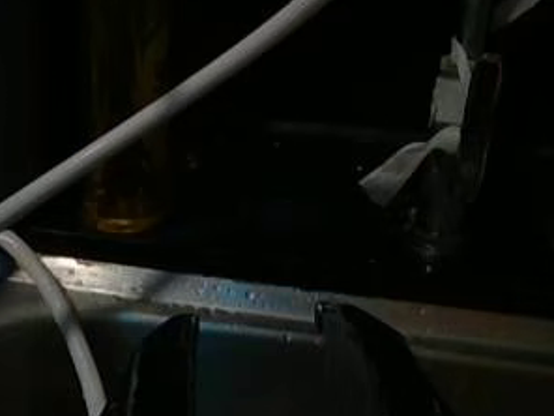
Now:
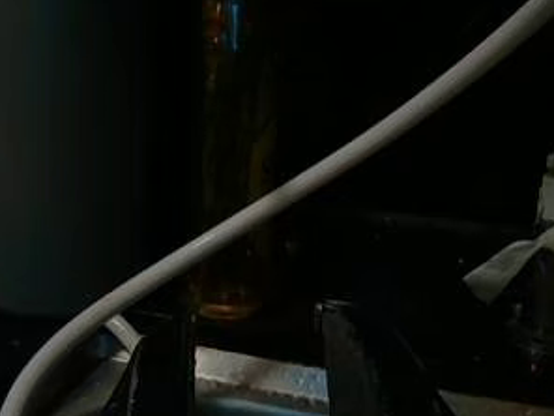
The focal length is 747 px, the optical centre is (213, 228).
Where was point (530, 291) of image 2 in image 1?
[423, 193]
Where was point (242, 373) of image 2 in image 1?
[141, 287]
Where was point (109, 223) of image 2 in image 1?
out of view
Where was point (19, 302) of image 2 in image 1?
out of view
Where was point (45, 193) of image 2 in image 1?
out of view
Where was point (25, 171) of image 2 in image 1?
out of view
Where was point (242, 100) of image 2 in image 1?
[130, 1]
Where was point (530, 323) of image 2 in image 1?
[424, 225]
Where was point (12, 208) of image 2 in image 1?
out of view
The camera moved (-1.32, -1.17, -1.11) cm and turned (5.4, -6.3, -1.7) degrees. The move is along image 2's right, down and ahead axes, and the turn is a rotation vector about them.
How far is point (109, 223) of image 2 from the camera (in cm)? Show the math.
In image 1: out of view, so can't triangulate
Depth by eye ≈ 44.1 cm
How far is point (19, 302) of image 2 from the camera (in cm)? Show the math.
In image 1: out of view, so can't triangulate
Depth by eye ≈ 44.5 cm
